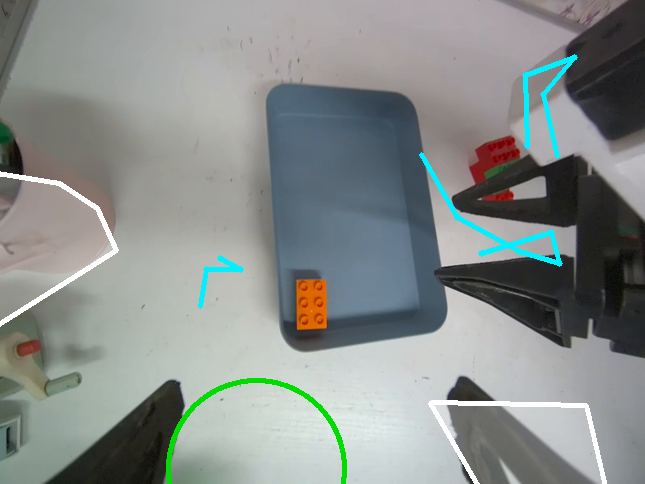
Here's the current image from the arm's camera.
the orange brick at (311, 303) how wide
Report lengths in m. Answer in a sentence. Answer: The width of the orange brick at (311, 303) is 0.032 m.
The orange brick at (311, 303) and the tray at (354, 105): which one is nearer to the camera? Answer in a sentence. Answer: From the camera's viewpoint, the closer of the orange brick at (311, 303) and the tray at (354, 105) is the orange brick.
